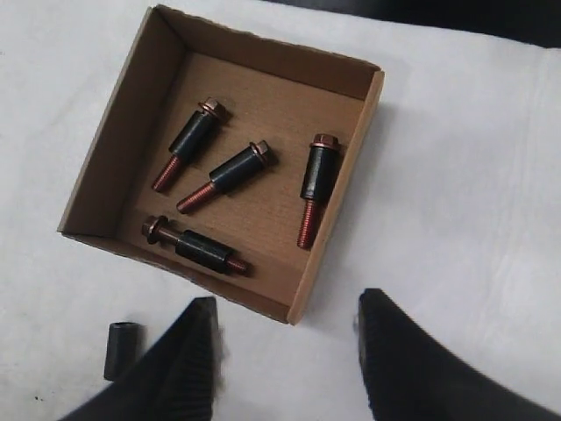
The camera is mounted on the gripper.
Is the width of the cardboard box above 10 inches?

No

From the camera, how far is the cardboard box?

About 10.7 inches.

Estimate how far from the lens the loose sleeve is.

Roughly 11.0 inches from the viewpoint.

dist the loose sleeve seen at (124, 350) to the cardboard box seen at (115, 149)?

That's roughly 5.1 inches.

